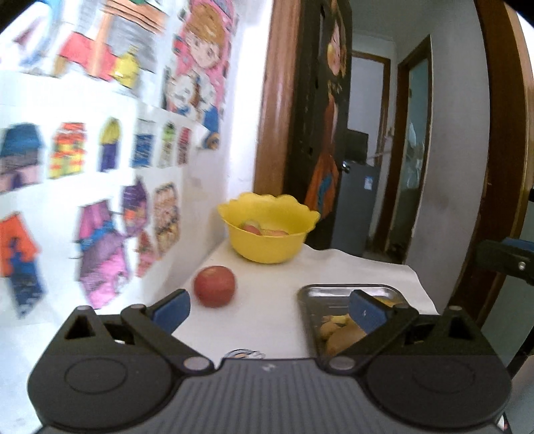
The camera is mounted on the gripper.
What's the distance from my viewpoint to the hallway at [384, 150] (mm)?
~2239 mm
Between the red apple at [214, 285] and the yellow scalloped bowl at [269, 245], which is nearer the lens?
the red apple
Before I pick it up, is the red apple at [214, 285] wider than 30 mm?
yes
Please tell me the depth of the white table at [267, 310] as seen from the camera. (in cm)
~38.6 cm
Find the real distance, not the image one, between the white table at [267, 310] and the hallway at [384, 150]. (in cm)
~238.6 cm
